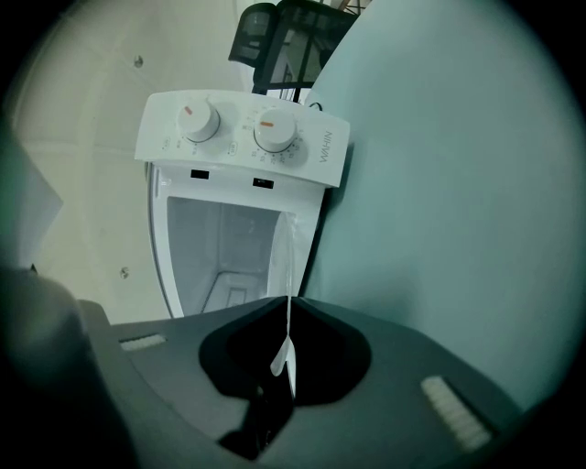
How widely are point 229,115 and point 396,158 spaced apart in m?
0.173

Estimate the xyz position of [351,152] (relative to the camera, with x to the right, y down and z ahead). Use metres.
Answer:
(0.082, -0.107, 0.167)

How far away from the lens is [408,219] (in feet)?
0.290

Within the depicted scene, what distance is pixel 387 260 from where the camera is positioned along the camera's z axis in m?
0.104

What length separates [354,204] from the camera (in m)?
0.156

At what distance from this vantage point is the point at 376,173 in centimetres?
12.4

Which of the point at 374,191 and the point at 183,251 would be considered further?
the point at 183,251

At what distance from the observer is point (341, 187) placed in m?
0.183

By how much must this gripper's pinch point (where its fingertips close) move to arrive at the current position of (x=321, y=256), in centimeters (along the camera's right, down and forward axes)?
(5.6, -1.2, 11.1)

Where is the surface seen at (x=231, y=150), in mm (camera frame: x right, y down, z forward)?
(-64, -85, 129)

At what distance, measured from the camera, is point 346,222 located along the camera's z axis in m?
0.169

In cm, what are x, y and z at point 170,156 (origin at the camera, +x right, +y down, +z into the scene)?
(-13.5, -8.3, 11.5)

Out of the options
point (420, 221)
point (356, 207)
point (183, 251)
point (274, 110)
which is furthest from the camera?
point (183, 251)

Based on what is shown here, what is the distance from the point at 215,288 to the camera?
403 mm

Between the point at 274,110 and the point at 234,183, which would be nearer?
the point at 274,110

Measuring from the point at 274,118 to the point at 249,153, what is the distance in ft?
0.143

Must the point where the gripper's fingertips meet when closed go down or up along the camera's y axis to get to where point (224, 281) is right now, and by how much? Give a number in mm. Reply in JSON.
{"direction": "down", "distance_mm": 126}

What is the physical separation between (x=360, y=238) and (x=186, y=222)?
0.281 meters

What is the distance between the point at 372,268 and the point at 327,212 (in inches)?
4.74

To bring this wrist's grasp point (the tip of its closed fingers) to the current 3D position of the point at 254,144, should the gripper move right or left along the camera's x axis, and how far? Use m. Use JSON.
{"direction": "left", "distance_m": 0.032}

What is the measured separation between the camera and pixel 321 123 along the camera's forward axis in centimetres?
13.6

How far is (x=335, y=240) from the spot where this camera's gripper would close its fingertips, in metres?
0.113

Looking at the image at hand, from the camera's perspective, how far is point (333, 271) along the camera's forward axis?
182mm

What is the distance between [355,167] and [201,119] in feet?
0.590

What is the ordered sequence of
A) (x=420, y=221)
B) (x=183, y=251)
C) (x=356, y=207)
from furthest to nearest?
(x=183, y=251), (x=356, y=207), (x=420, y=221)

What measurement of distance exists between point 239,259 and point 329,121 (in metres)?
0.487

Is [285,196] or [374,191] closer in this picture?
[374,191]
